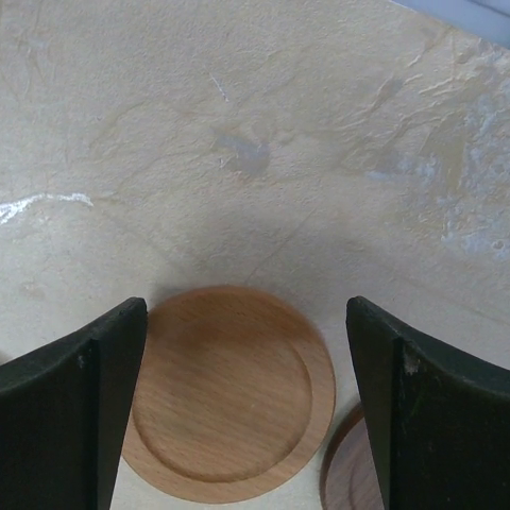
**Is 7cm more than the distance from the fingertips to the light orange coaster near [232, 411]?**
Yes.

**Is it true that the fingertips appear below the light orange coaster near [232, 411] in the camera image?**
No.

